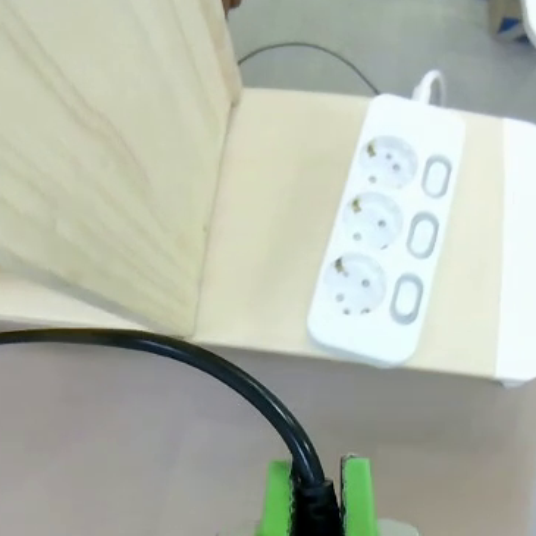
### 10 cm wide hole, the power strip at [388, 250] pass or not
Yes

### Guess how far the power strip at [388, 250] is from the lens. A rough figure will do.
About 13 in

